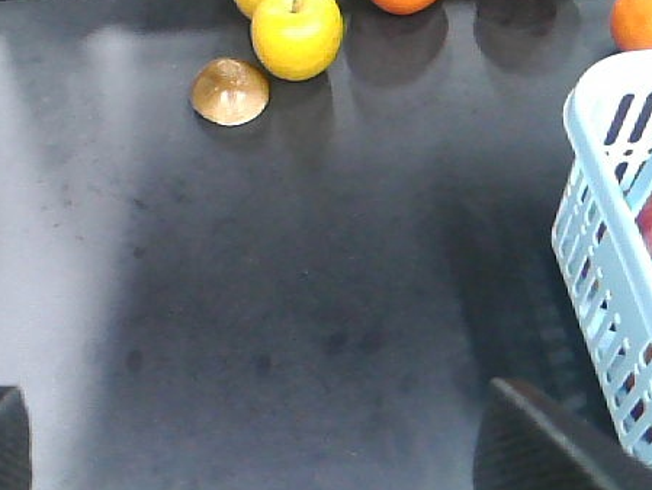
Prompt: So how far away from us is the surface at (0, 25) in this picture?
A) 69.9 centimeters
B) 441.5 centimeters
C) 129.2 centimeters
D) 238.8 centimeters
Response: A

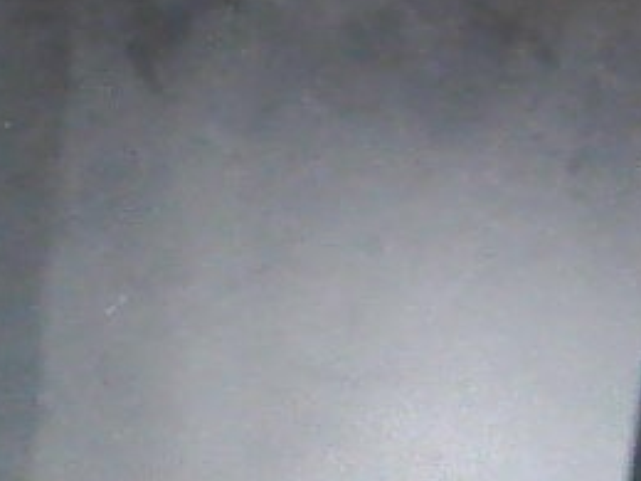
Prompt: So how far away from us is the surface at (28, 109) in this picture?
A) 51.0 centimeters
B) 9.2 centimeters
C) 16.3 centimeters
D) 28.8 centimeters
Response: A

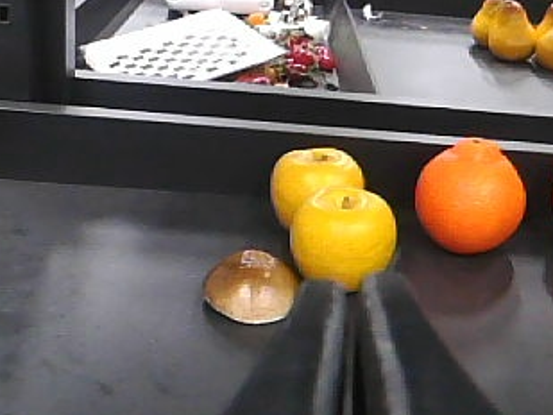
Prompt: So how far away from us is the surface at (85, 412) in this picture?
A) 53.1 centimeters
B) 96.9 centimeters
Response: A

